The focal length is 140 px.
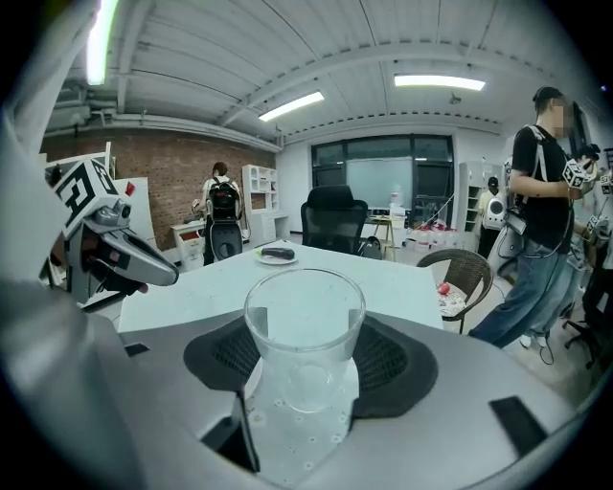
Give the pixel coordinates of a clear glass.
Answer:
[303,307]

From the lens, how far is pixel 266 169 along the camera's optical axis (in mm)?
3579

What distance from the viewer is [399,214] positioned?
2.56m

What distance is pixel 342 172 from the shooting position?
353.7 cm

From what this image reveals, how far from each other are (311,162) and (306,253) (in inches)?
153.68

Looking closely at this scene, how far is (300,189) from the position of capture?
3917mm

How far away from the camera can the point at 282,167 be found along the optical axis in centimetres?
404.8

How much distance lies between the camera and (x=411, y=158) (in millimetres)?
2631

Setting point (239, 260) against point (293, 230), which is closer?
point (239, 260)

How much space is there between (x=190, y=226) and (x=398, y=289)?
9.119 feet

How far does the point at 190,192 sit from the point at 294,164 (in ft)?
9.00

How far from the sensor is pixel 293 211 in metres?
4.13

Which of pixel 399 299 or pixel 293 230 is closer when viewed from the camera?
pixel 399 299

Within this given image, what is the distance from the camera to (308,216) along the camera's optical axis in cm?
111.1

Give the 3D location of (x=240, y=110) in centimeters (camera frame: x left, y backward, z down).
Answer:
(120.8, -194.1, -229.5)

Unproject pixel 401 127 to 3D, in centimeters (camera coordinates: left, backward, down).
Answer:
(-198.8, -232.9, -238.2)

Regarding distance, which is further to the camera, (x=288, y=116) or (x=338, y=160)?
(x=338, y=160)

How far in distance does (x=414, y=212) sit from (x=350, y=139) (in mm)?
2424
